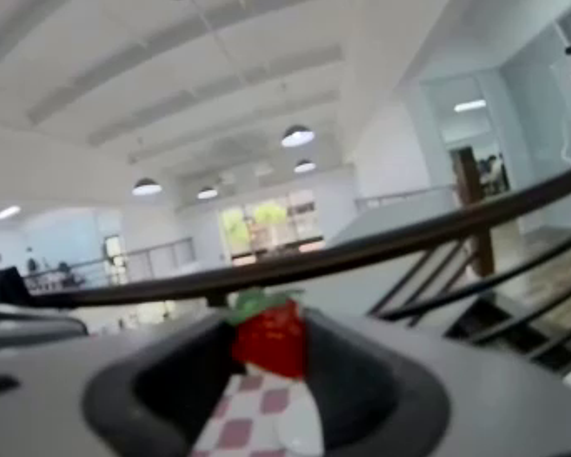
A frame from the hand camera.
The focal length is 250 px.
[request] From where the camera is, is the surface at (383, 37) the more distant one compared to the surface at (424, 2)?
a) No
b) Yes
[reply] b) Yes
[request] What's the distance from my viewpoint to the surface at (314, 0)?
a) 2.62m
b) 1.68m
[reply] a) 2.62m
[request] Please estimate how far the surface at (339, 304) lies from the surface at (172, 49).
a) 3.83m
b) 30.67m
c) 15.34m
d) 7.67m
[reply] a) 3.83m
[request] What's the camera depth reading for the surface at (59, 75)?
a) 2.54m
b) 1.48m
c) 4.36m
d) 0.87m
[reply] a) 2.54m
